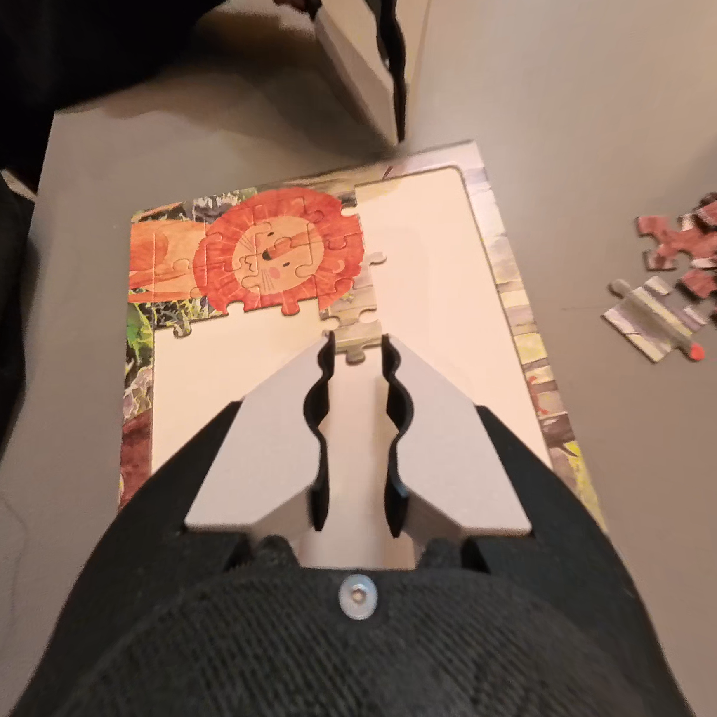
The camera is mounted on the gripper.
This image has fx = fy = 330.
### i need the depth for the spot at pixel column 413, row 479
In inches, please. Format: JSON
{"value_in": 2.8}

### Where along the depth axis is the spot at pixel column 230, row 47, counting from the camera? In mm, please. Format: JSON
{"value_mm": 253}

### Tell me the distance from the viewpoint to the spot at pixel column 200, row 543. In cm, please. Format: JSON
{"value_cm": 6.0}

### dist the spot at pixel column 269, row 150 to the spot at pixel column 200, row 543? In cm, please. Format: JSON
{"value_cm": 23.3}

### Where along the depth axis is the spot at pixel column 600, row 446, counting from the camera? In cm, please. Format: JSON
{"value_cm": 14.5}

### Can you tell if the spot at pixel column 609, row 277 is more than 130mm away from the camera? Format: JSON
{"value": true}

